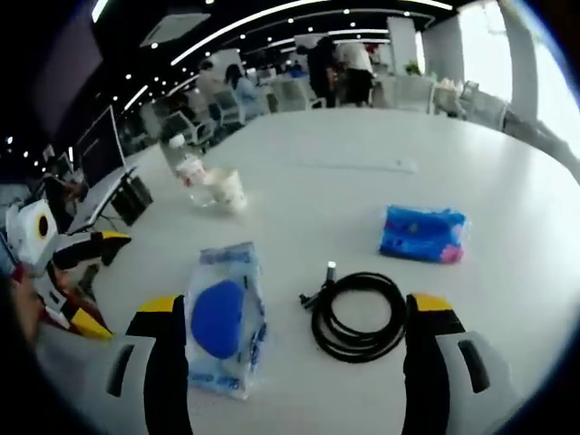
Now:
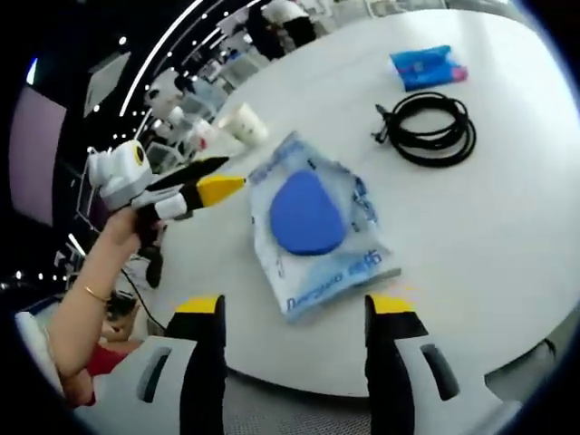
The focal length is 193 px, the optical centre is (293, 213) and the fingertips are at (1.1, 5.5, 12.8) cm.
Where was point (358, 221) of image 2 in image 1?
[243, 354]
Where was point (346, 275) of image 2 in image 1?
[215, 380]
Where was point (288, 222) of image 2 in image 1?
[204, 317]
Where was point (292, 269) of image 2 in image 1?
[191, 349]
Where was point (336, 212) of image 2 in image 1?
[234, 338]
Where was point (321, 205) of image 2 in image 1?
[229, 323]
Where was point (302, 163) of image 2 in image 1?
[240, 275]
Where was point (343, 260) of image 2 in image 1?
[219, 369]
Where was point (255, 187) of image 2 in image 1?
[200, 265]
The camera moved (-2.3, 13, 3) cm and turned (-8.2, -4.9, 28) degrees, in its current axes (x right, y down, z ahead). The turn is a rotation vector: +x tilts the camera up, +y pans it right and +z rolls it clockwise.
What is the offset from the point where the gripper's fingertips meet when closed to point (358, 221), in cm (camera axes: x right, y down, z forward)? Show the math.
Match in image 1: (243, 354)
Lens distortion: too large to triangulate
Depth by eye ≈ 15.8 cm
Right of the camera ≈ 5.5 cm
Down from the camera ≈ 0.6 cm
From the fingertips = (right, down, depth) − fingertips = (5.5, 0.6, 15.8) − (1.1, 5.5, 12.8) = (4.4, -4.9, 3.0) cm
Between the fingers? no
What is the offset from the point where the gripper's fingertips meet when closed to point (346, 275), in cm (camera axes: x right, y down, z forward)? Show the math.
Match in image 1: (215, 380)
Lens distortion: too large to triangulate
Depth by eye ≈ 13.6 cm
Right of the camera ≈ 4.0 cm
Down from the camera ≈ 4.6 cm
From the fingertips = (right, down, depth) − fingertips = (4.0, 4.6, 13.6) − (1.1, 5.5, 12.8) = (2.9, -0.9, 0.8) cm
Between the fingers? maybe
